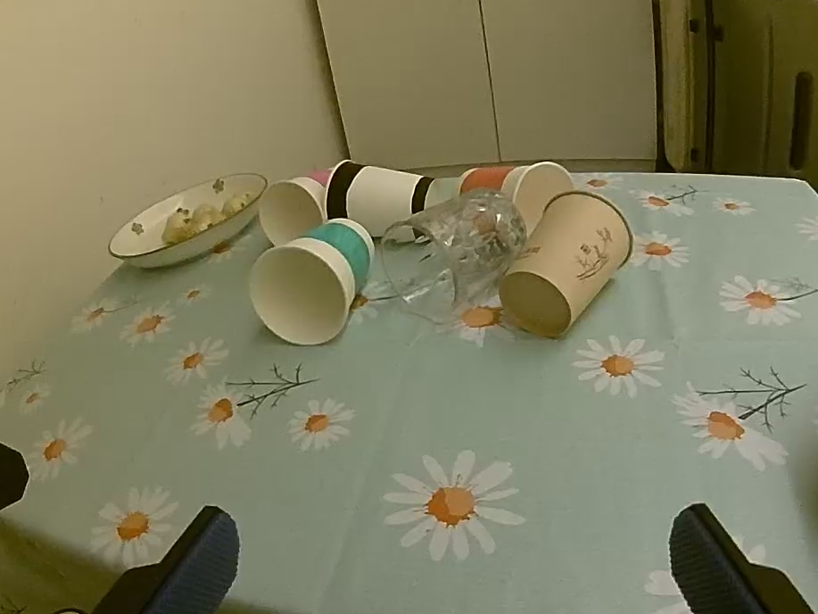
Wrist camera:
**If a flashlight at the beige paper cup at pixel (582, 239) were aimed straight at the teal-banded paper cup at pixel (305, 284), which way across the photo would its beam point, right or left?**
Left.

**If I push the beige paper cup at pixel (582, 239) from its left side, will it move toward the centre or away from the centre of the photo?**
Away from the centre.

